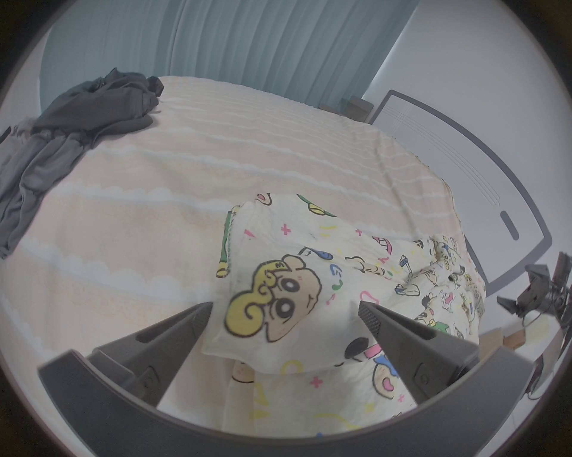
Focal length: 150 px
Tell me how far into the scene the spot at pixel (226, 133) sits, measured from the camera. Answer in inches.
About 9.1 in
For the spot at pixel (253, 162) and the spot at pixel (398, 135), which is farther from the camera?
The spot at pixel (398, 135)
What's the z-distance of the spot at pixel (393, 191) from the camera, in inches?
About 13.7 in
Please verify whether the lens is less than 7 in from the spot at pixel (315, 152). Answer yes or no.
No
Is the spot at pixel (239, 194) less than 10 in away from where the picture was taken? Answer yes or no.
Yes
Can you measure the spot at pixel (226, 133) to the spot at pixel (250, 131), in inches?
About 2.1 in
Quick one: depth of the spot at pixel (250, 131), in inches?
About 10.4 in
